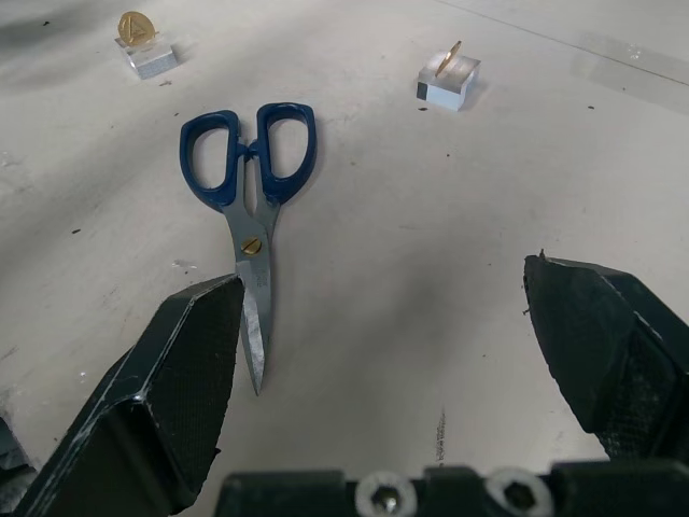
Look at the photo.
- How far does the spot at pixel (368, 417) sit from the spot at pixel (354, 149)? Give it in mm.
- 151 millimetres
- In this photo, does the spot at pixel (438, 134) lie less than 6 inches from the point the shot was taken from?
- No
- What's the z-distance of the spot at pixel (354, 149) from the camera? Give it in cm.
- 24.7 centimetres
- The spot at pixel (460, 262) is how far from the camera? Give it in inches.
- 7.9 inches
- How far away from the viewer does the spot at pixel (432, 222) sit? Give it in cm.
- 21.6 centimetres
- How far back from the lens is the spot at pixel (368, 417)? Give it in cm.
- 16.1 centimetres
